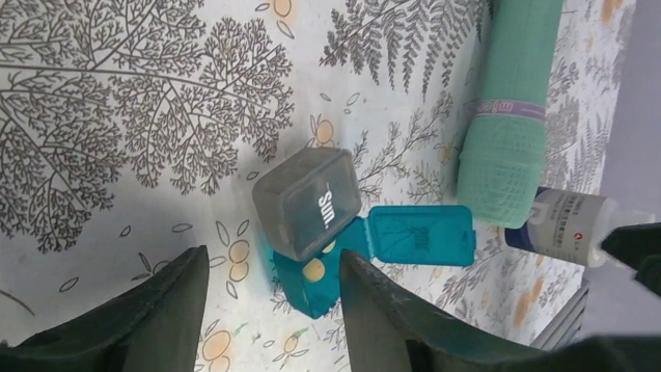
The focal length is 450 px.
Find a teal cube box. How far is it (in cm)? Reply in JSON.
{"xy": [325, 287], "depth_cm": 17.1}
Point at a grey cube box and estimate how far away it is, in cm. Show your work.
Location: (305, 203)
Endpoints: (264, 233), (353, 169)
Span in pixels = √((353 − 264)² + (233 − 169)²) = 110 px
Physical span ≈ 4.1 cm
Distance = focal length × physical span ÷ span in pixels = 450 × 4.1 ÷ 110 = 16.8 cm
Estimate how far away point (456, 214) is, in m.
0.16
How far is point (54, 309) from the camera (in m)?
0.12
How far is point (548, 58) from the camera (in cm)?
24.9
